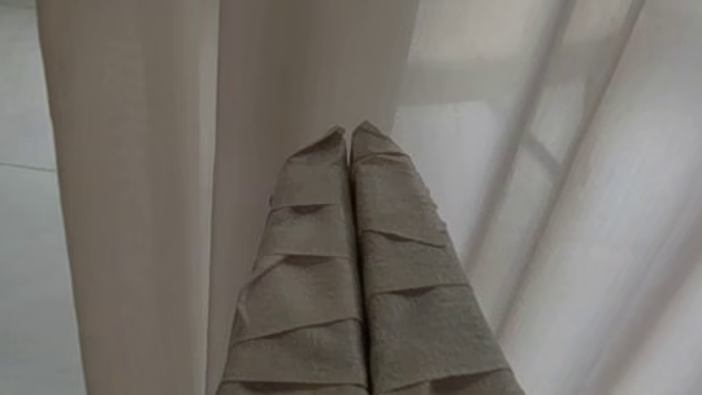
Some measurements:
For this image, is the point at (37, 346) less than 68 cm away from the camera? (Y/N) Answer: N
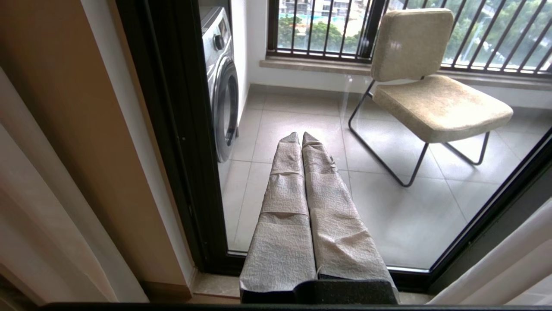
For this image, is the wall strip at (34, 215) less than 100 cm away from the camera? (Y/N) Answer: Y
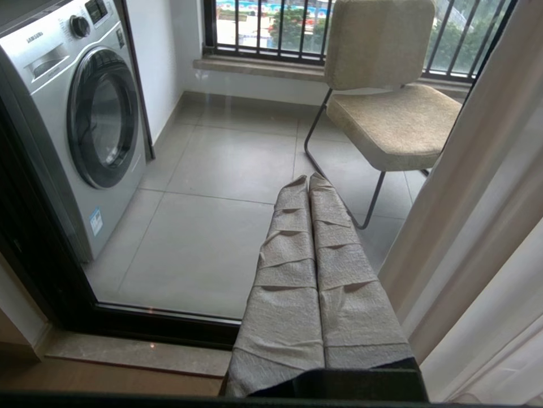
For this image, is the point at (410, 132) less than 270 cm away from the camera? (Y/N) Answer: Y
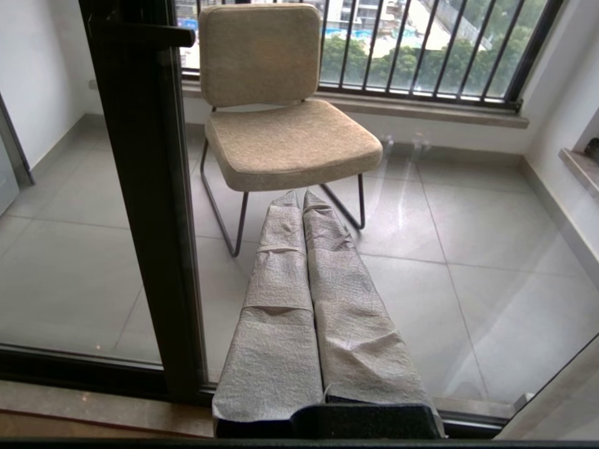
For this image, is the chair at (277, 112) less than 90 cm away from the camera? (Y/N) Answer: N
